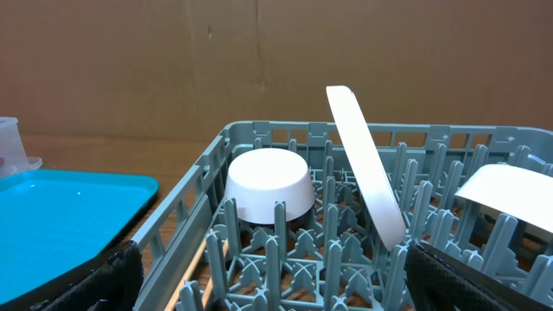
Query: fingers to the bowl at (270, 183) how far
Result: Something like 22.1 centimeters.
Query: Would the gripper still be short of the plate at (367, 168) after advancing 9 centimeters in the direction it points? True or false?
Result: True.
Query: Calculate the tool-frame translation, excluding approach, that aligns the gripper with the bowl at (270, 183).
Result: To center the bowl at (270, 183) on the tool axis, the gripper moves 0.6 centimeters left and 9.0 centimeters down.
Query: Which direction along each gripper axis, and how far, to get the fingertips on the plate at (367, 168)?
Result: Go 7.3 centimeters right, 3.1 centimeters down and 12.6 centimeters forward.
